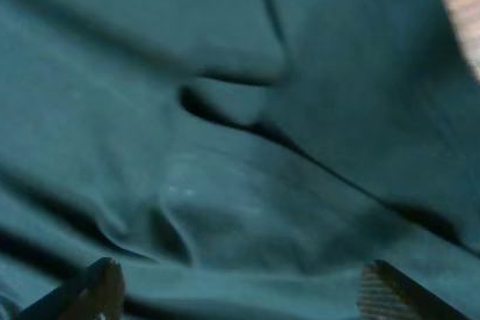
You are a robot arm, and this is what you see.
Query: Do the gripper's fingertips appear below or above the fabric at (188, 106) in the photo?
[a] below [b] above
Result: a
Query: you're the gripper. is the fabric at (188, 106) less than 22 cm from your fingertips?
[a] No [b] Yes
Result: b
